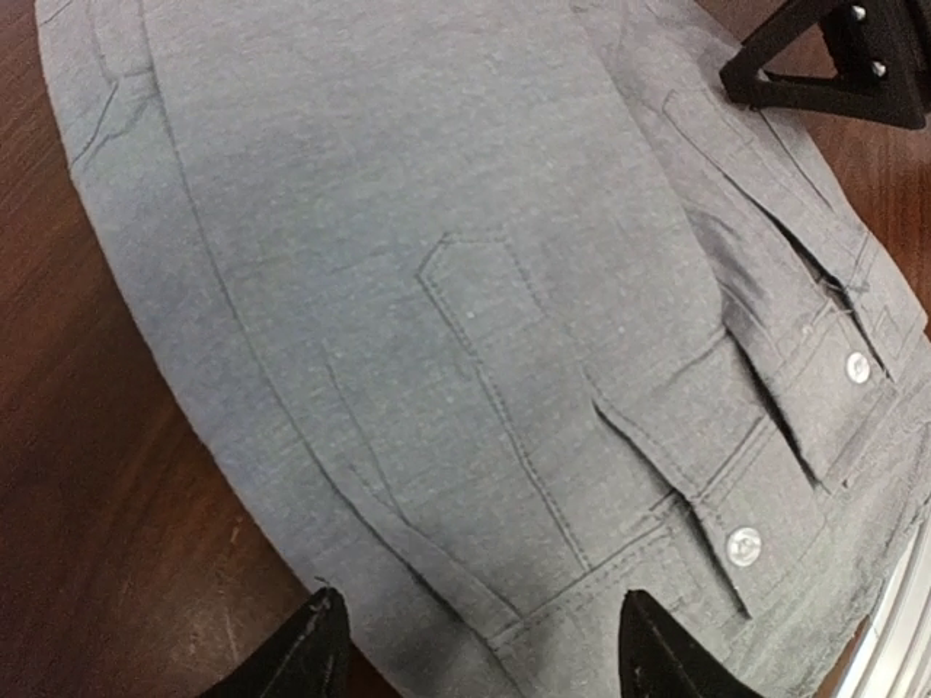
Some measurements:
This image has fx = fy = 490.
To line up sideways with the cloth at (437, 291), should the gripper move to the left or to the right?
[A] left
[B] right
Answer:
[A] left
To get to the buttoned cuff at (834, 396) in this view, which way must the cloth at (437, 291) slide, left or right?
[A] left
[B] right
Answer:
[B] right
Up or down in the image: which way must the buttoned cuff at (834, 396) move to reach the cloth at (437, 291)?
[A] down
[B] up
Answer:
[B] up
